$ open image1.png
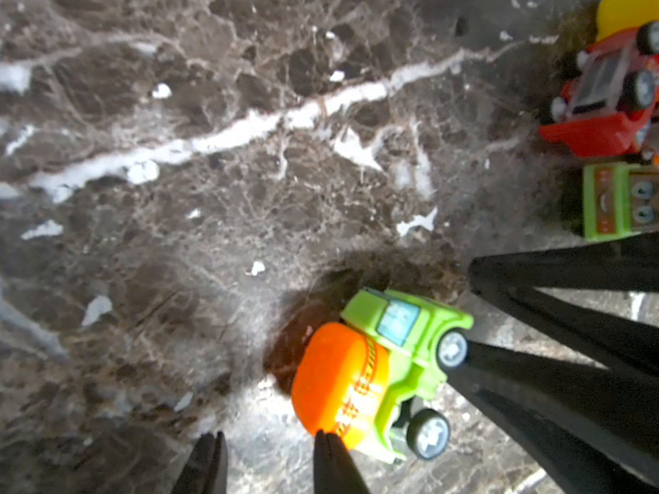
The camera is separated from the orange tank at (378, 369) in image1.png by 110 mm.
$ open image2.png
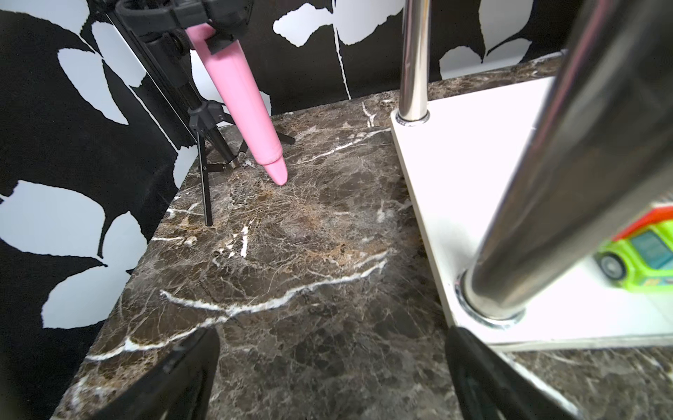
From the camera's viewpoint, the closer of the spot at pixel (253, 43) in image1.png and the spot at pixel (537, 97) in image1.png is the spot at pixel (253, 43) in image1.png.
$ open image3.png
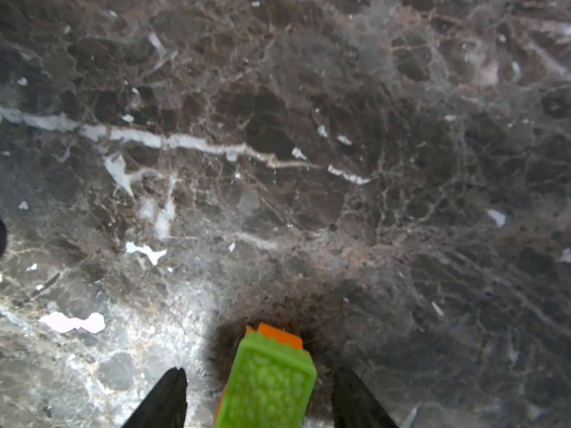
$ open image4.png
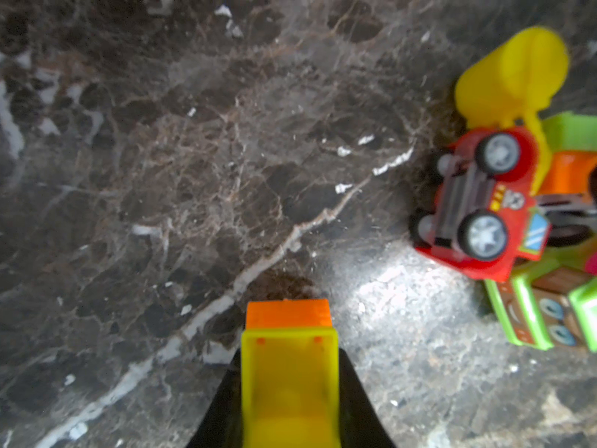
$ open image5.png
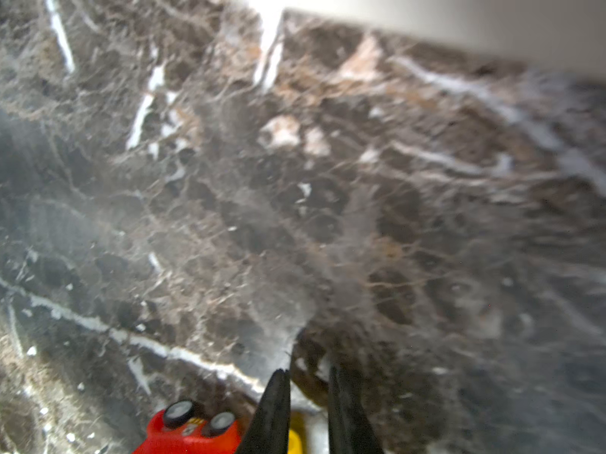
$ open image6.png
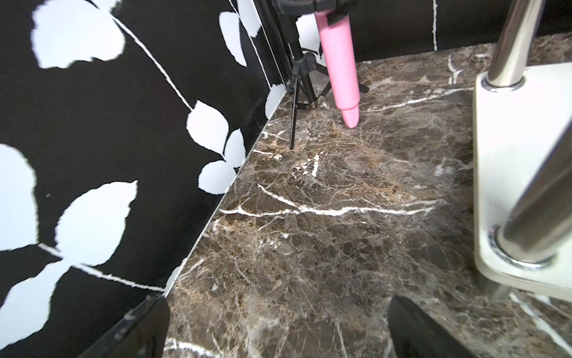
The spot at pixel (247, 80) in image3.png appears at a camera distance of 115 mm.
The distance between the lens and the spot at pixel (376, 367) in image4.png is 107 mm.
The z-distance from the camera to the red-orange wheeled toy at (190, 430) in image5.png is 106 mm.
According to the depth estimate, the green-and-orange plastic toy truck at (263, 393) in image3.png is 81 mm from the camera.
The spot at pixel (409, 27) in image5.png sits 84 mm from the camera.
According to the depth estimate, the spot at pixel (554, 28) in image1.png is 170 mm from the camera.
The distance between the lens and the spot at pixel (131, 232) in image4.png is 96 mm.
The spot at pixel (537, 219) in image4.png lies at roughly 82 mm from the camera.
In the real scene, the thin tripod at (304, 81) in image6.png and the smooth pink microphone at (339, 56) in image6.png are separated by 115 mm, point to point.
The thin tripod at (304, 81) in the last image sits 374 mm from the camera.
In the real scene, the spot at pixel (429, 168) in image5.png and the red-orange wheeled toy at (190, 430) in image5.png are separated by 134 mm, point to point.
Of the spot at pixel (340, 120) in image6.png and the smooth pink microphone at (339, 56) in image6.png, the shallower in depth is the smooth pink microphone at (339, 56) in image6.png.
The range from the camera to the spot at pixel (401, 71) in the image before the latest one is 85 mm.
